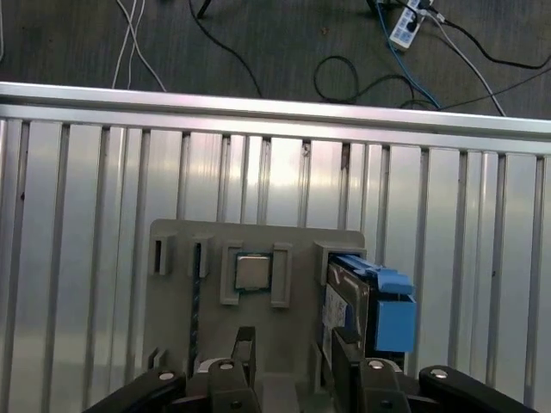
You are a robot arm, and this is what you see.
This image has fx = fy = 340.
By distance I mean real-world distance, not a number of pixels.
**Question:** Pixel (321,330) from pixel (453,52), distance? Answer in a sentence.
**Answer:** Measured point to point, pixel (321,330) and pixel (453,52) are 50 inches apart.

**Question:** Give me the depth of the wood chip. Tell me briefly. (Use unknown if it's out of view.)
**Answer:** unknown

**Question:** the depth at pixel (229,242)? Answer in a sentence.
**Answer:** From the viewpoint of this photo, pixel (229,242) is 13 inches away.

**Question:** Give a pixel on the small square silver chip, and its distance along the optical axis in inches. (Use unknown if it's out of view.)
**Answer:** (251,274), 13 inches

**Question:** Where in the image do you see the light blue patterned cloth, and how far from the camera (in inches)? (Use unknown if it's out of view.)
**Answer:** unknown

